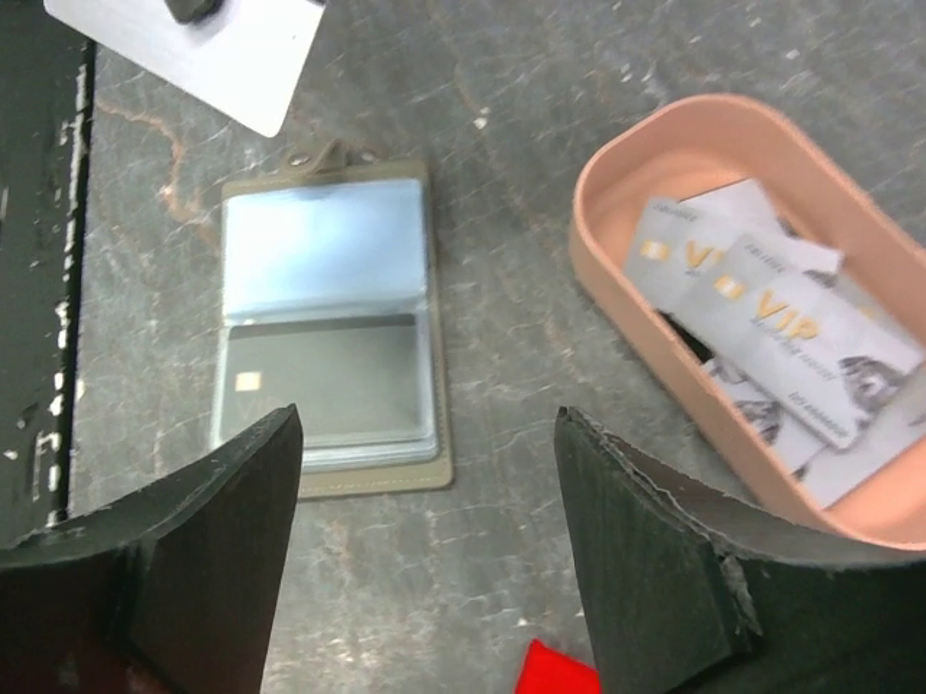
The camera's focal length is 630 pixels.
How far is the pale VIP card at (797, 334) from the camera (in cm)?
24.8
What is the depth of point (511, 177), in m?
0.31
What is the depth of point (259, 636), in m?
0.11
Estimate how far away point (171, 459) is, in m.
0.28
